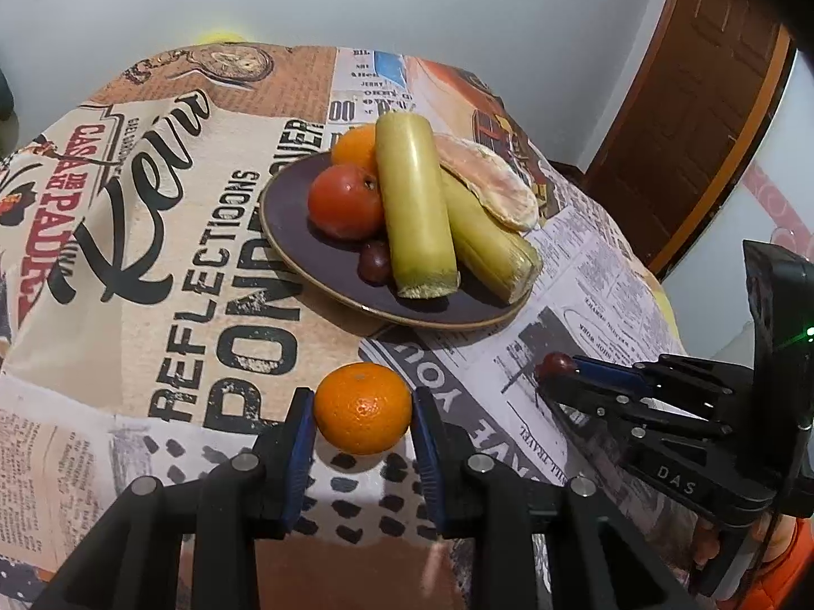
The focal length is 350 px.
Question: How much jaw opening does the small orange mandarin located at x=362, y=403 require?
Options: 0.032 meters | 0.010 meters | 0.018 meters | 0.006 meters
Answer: 0.032 meters

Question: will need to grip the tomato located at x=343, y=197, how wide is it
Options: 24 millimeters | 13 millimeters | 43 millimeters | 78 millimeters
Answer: 43 millimeters

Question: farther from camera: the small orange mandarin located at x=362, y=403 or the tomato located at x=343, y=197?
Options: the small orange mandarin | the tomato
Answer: the tomato

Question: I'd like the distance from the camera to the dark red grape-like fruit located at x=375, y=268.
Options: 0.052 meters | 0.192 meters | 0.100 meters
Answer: 0.192 meters

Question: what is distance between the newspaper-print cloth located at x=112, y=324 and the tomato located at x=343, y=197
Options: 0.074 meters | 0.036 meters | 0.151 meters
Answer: 0.151 meters

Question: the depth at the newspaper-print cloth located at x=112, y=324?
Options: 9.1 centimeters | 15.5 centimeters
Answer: 15.5 centimeters

